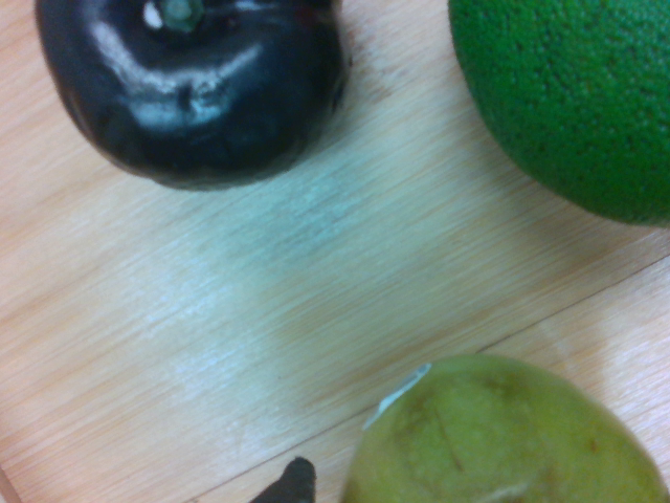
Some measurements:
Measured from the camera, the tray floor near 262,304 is 0.155 metres away.
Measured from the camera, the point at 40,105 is 0.153 metres away.
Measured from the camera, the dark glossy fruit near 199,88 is 0.109 metres away.
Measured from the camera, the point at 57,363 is 0.159 metres away.
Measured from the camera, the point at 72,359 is 0.159 metres away.
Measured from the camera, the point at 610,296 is 0.152 metres away.
